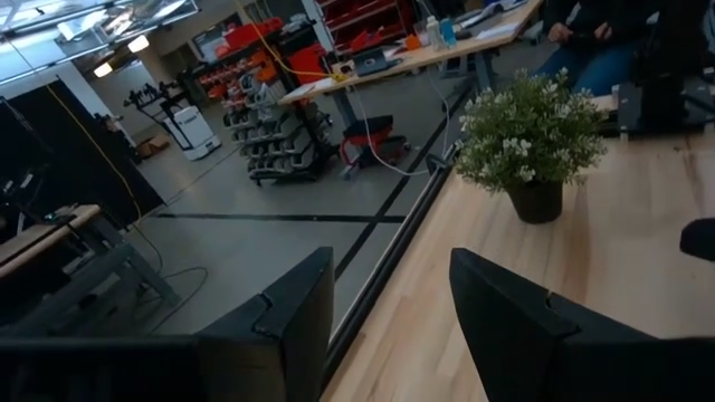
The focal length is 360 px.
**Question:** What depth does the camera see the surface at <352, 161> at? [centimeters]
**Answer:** Somewhere near 336.0cm.

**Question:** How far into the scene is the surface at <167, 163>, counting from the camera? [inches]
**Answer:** It's about 235.1in away.

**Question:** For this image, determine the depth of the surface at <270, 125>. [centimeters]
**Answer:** Its depth is about 347.3cm.

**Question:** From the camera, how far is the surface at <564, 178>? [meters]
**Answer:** 0.460m or so.

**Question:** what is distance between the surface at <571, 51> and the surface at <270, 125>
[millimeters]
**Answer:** Best guess: 2560mm.

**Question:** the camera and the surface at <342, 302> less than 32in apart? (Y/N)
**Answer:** N

